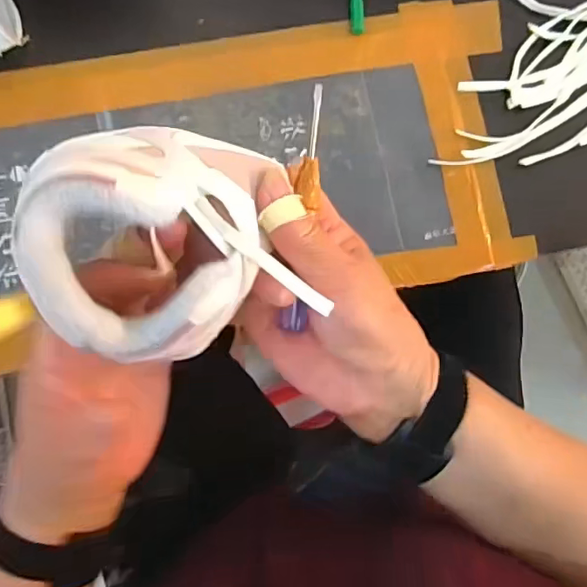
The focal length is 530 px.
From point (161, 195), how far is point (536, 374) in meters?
1.106

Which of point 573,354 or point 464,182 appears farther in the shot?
point 573,354

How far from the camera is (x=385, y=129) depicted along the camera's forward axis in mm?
380

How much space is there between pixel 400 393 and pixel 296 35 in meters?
0.277

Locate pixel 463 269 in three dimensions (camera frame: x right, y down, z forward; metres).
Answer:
(0.120, -0.017, 0.369)

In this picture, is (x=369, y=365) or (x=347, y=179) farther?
(x=347, y=179)

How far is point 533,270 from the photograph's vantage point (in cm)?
112.0

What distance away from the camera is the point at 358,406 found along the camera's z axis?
267mm

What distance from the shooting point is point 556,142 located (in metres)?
0.377

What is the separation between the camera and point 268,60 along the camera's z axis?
0.386 m

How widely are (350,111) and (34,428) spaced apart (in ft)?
0.930

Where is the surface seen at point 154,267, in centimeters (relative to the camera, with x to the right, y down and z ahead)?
(-5.8, -1.1, 22.4)

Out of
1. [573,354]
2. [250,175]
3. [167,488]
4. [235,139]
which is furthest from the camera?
[573,354]

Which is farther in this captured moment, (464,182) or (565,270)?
(565,270)

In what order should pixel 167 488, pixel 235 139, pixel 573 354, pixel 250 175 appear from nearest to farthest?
1. pixel 250 175
2. pixel 167 488
3. pixel 235 139
4. pixel 573 354

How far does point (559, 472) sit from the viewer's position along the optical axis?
0.919 feet

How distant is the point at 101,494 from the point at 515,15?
43.4cm

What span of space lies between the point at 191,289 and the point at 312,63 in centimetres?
25.9

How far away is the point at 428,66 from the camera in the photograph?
1.263 ft

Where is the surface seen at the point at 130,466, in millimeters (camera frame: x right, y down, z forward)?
(-89, 94, 297)

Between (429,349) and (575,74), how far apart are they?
0.267 metres

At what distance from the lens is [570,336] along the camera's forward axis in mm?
1109

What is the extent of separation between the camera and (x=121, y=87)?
1.260 ft
